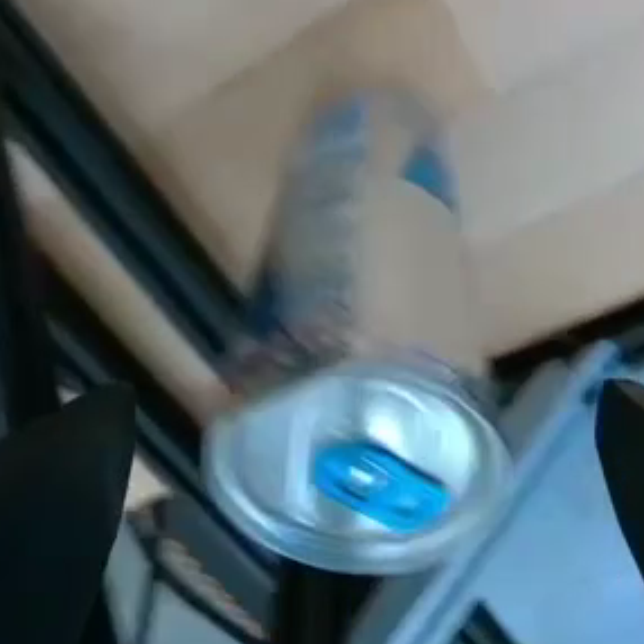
I'd like to know the width of the silver-lidded can at (352, 460). [centimeters]
Answer: Approximately 5.0 cm
What is the distance between the camera and the silver-lidded can at (352, 460) in centimeters?
Answer: Approximately 13.8 cm
